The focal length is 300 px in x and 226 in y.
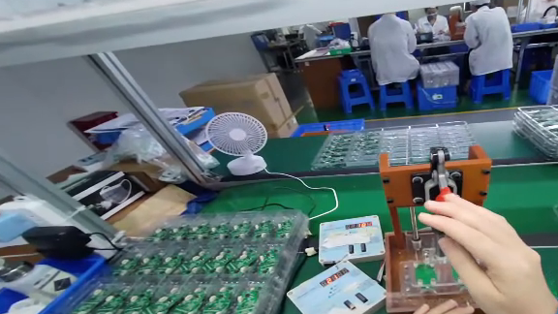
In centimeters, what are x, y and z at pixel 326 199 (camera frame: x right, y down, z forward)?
(11.3, 13.7, 74.7)

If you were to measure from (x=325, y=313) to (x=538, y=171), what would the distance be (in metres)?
0.816

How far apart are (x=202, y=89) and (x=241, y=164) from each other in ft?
4.867

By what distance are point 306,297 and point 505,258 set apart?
1.156ft

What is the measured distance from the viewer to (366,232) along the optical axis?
1.729ft

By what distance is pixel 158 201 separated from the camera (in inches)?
39.73

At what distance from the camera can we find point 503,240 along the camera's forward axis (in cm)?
17.3

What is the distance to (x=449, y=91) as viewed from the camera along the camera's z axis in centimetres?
334.1

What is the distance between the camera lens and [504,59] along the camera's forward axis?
9.263 feet

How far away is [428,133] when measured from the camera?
3.217 feet

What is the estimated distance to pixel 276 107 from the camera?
240.0 centimetres

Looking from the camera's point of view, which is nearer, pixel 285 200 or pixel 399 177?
pixel 399 177

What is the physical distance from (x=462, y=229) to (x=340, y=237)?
37.5 centimetres

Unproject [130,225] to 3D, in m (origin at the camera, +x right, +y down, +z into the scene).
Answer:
(-0.359, 0.239, 0.899)

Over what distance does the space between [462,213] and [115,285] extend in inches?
24.85

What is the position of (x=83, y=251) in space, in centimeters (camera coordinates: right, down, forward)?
(-36.4, 25.2, 70.5)

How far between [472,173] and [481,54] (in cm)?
356.2

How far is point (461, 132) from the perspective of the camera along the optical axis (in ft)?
3.019

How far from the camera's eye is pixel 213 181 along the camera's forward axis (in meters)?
1.059
